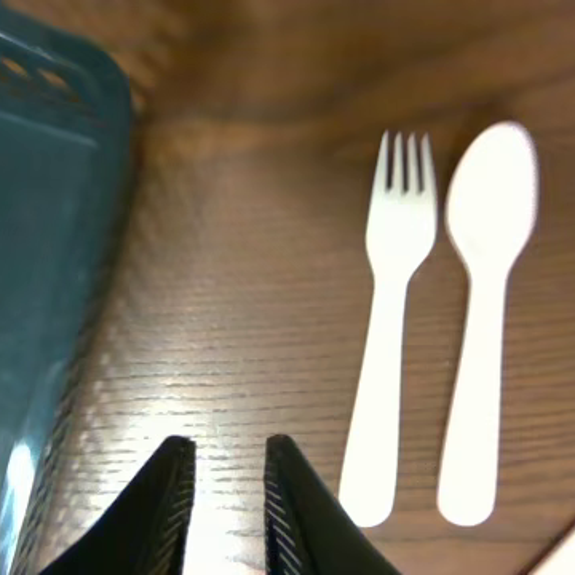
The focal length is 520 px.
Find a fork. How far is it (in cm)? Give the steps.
Position in the image: (403, 198)
Endpoints: (368, 525), (412, 135)
Size in pixels = √((412 − 368)² + (525 − 135)²) = 392 px
True size ≈ 16.2 cm
Distance from the camera = focal length × true size ÷ size in pixels = 520 × 16.2 ÷ 392 = 21.5 cm
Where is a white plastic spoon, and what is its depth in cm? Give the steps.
Position in the image: (492, 192)
Endpoints: (452, 520), (502, 123)
Size in pixels = √((502 − 452)² + (520 − 123)²) = 400 px
True size ≈ 16.2 cm
Distance from the camera = focal length × true size ÷ size in pixels = 520 × 16.2 ÷ 400 = 21.1 cm
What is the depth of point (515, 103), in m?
0.199
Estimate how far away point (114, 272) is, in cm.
21.4
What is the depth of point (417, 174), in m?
0.202
